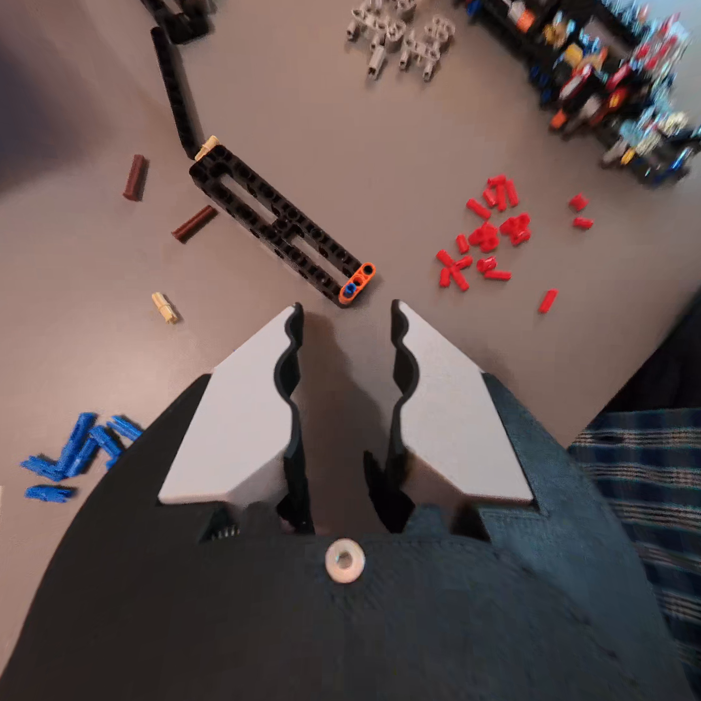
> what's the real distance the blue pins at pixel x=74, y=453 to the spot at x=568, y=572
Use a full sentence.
The 3D distance between the blue pins at pixel x=74, y=453 and the spot at x=568, y=572 comes to 17.2 cm.
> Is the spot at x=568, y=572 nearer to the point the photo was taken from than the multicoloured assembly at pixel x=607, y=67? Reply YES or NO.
YES
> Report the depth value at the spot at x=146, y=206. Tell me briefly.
The spot at x=146, y=206 is at a depth of 15.5 cm.
